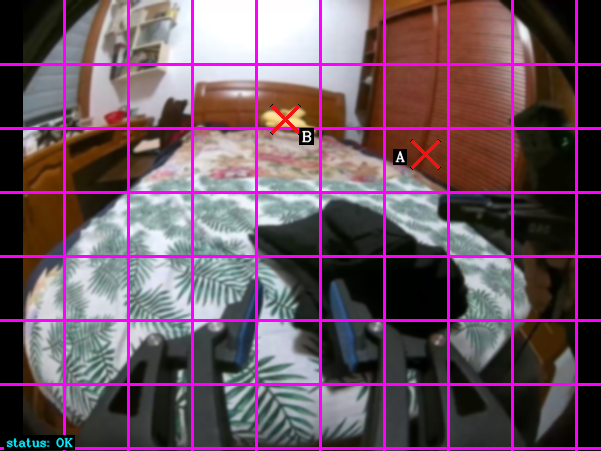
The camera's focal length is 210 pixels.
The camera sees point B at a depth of 1.66m.
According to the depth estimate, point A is 1.13m from the camera.
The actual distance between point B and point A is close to 1.17m.
